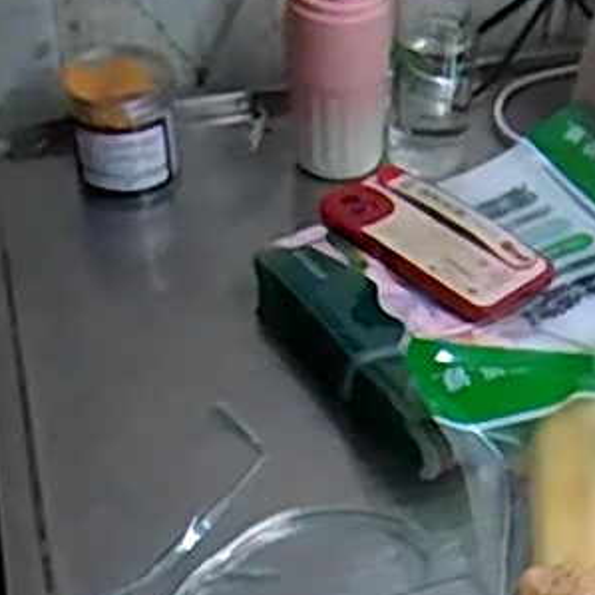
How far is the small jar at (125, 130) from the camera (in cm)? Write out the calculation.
Endpoints: (118, 46), (118, 196)
True size ≈ 11.5 cm
Size in the image = 196 - 46 = 150 px
Focal length ≈ 1150 px
Distance from the camera = focal length · true size / size in the image = 1150 · 11.5 / 150 = 88.2 cm
